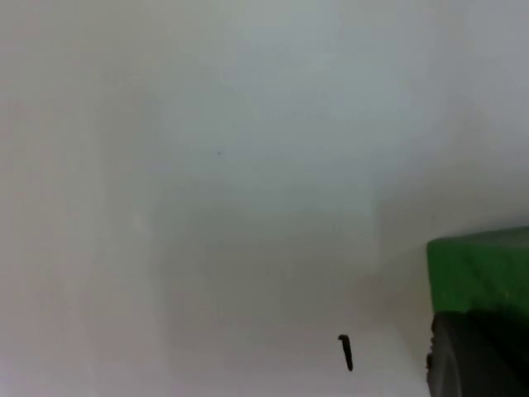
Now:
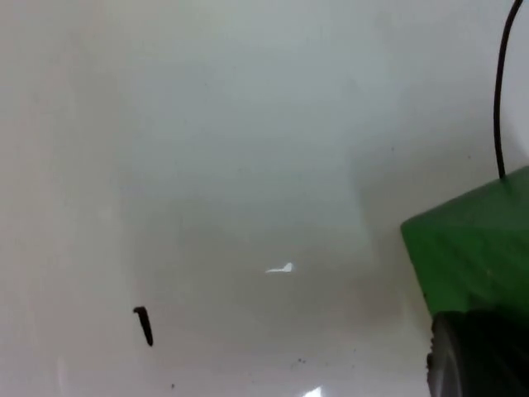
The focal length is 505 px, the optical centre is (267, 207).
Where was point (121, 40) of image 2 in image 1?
[331, 95]
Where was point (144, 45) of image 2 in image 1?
[350, 100]
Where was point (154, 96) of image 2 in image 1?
[356, 145]
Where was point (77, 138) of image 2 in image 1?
[291, 180]
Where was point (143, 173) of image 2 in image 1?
[342, 213]
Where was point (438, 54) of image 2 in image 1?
out of view
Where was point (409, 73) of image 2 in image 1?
out of view
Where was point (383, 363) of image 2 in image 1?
out of view
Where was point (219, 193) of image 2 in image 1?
[404, 234]
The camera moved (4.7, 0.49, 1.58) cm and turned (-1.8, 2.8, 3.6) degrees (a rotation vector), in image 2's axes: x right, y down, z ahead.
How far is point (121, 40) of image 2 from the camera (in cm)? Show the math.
Same point in image 1: (331, 95)
Lens distortion: small
With the camera's turn undone = (331, 95) rotated by (1.8, -2.8, -3.6) degrees = (299, 76)
Parallax in x = 299 - 121 = 178 px
Pixels from centre = 299 - 267 = 32 px
Depth = (focal length * move right - pixels from centre * move ahead) / parallax = (505 * 4.7 - 32 * 1.58) / 178 = (2373.5 - 50.56) / 178 = 2322.94 / 178 = 13.1 cm
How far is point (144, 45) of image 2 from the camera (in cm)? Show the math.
Same point in image 1: (350, 100)
Lens distortion: small
With the camera's turn undone = (350, 100) rotated by (1.8, -2.8, -3.6) degrees = (318, 80)
Parallax in x = 318 - 144 = 174 px
Pixels from centre = 318 - 267 = 51 px
Depth = (focal length * move right - pixels from centre * move ahead) / parallax = (505 * 4.7 - 51 * 1.58) / 174 = (2373.5 - 80.58) / 174 = 2292.92 / 174 = 13.2 cm
